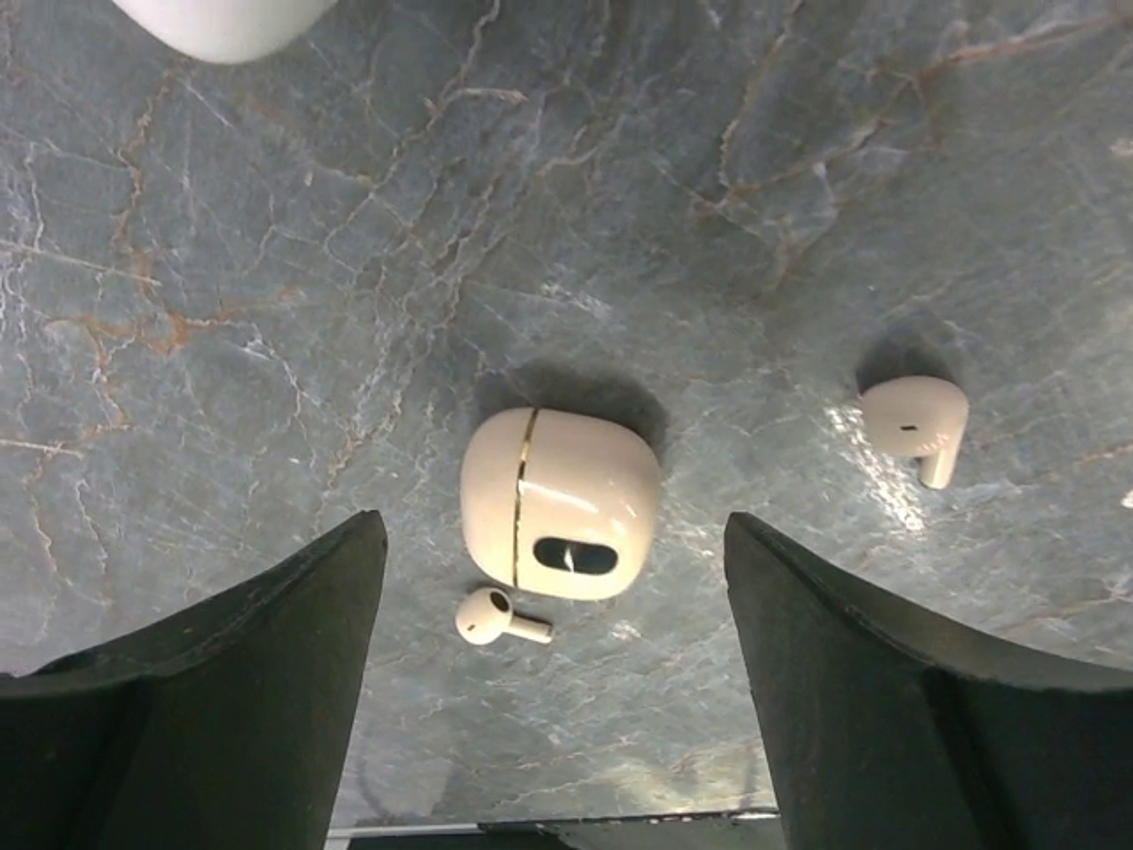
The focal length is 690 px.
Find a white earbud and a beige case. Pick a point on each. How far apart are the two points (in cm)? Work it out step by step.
White earbud: pixel (914, 415), depth ~ 12.4 cm
Beige case: pixel (560, 487), depth ~ 14.1 cm
Difference in the image plane ~ 6.5 cm
Depth difference = 14.1 - 12.4 = 1.7 cm
Total distance = sqrt(difference in the image plane**2 + depth difference**2) = sqrt(6.5**2 + 1.7**2) = 6.7 cm
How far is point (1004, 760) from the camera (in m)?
0.056
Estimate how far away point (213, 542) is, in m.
0.231
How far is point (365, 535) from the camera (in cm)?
13.1
